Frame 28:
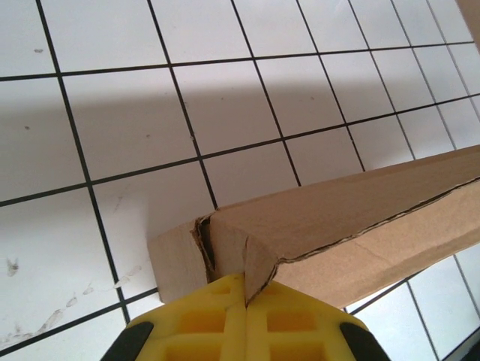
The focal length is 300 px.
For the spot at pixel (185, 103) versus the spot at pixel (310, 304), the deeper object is the spot at pixel (185, 103).
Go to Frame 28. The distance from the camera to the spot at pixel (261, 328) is 6 centimetres.
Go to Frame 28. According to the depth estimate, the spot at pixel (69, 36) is 27 centimetres from the camera.
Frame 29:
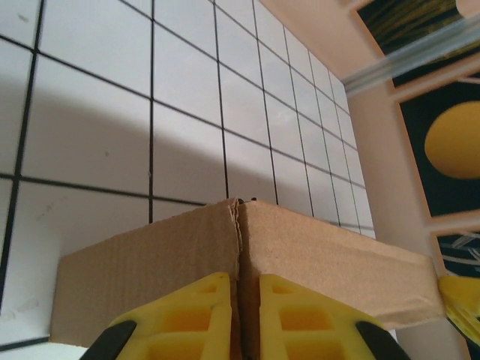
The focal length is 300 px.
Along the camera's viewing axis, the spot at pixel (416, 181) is 71 centimetres out.
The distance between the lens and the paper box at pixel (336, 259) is 14 centimetres.
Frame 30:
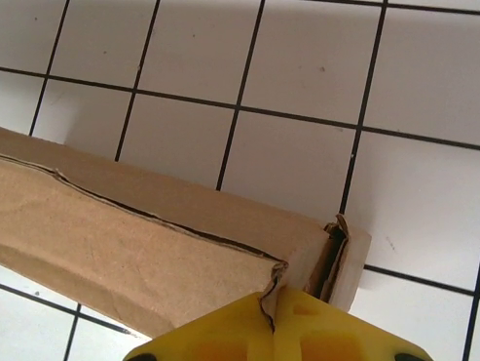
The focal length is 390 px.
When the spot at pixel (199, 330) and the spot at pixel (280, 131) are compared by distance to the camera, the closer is the spot at pixel (199, 330).
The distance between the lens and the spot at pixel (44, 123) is 37 centimetres.
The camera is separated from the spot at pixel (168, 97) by 34 centimetres.
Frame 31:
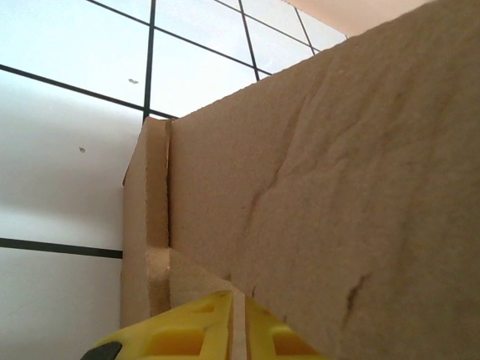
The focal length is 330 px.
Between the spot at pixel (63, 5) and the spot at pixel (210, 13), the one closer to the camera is the spot at pixel (63, 5).
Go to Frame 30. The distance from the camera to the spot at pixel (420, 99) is 27 centimetres.
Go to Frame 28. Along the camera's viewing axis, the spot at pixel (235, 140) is 31 centimetres out.
